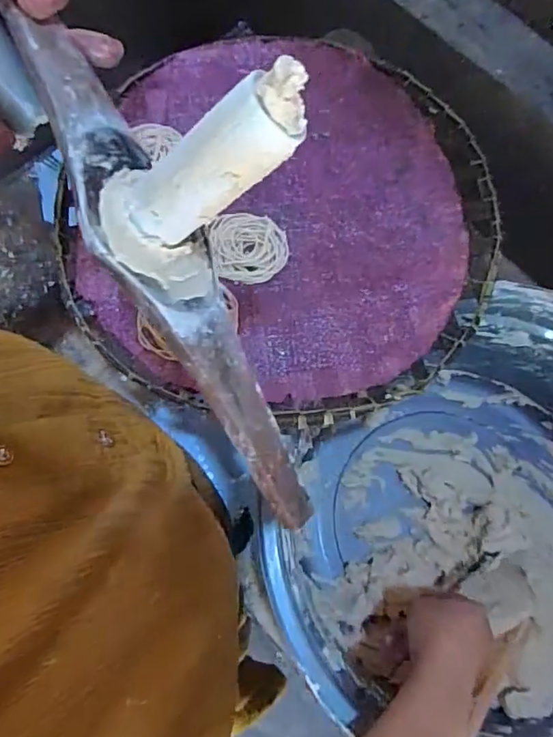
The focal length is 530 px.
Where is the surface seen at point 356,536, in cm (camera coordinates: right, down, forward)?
(8.8, 18.5, 58.0)

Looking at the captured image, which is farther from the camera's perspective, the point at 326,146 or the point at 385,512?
the point at 385,512

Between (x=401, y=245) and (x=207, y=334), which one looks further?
(x=401, y=245)

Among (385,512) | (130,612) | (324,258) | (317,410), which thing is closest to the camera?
(130,612)

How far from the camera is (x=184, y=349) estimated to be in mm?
246

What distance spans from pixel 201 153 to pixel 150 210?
3.7 cm

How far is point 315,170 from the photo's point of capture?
0.485 m

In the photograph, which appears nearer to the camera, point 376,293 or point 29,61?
point 29,61

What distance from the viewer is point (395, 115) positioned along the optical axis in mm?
501

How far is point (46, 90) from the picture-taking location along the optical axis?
0.782 ft

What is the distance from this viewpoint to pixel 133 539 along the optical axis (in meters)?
0.262

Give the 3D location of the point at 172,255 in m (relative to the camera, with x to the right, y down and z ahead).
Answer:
(-0.050, -0.054, 0.251)

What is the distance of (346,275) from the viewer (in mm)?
449

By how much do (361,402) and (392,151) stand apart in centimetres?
24.7

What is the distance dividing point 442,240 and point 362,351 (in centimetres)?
12.5

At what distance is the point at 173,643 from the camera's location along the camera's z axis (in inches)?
9.91

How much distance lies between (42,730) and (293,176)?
43.6 cm

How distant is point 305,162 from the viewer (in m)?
0.487

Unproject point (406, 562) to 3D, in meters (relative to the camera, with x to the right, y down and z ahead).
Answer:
(0.140, 0.209, 0.567)

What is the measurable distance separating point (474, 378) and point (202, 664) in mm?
480

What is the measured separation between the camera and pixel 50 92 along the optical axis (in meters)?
0.238

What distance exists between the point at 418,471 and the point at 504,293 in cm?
22.0

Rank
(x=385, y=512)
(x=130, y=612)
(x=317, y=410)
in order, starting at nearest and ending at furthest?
(x=130, y=612), (x=317, y=410), (x=385, y=512)
